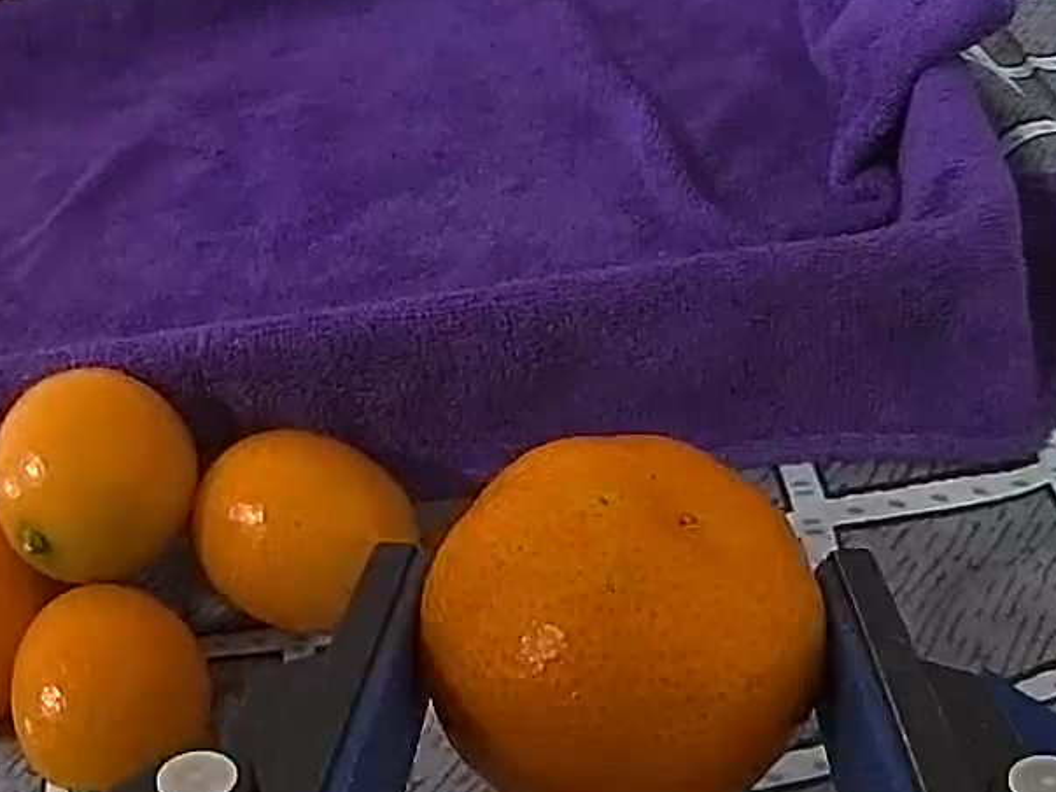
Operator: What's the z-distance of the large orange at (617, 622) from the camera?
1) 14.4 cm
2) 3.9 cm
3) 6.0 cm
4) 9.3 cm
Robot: 4
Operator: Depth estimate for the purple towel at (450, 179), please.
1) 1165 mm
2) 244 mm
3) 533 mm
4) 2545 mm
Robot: 2
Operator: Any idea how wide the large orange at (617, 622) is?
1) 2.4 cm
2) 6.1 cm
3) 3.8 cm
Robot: 3
